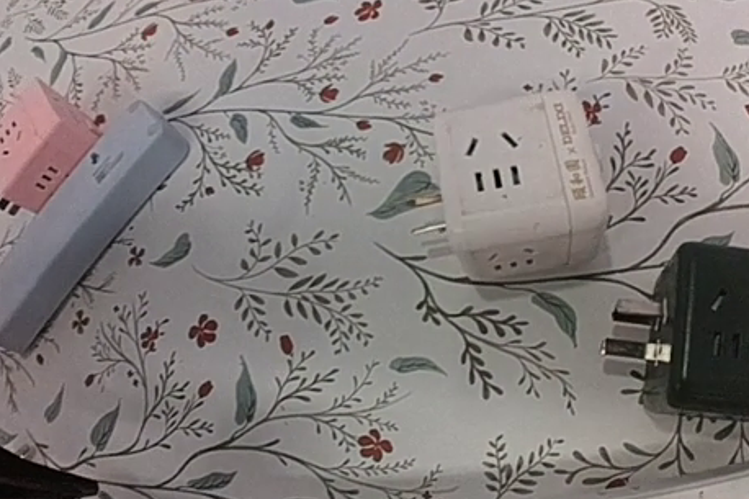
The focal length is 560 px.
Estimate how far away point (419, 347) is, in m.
0.239
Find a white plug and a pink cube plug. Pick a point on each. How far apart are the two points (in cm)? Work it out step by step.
White plug: pixel (520, 179), depth: about 19.0 cm
Pink cube plug: pixel (41, 138), depth: about 25.5 cm
Difference in the image plane: about 25.2 cm
Depth difference = 25.5 - 19.0 = 6.5 cm
Straight-line distance = sqrt(difference in the image plane^2 + depth difference^2) = sqrt(25.2^2 + 6.5^2) = 26.0 cm
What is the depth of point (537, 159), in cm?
19.0
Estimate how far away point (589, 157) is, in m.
0.187
